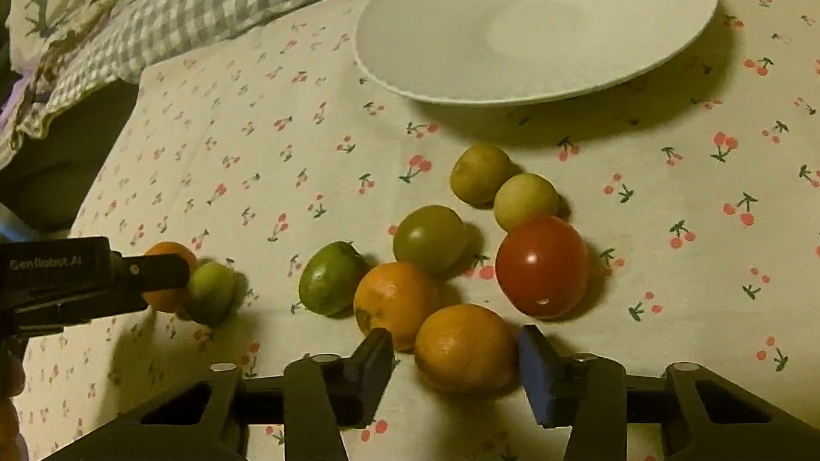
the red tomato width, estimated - 34 millimeters.
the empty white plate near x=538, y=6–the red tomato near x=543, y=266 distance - 200 millimeters.
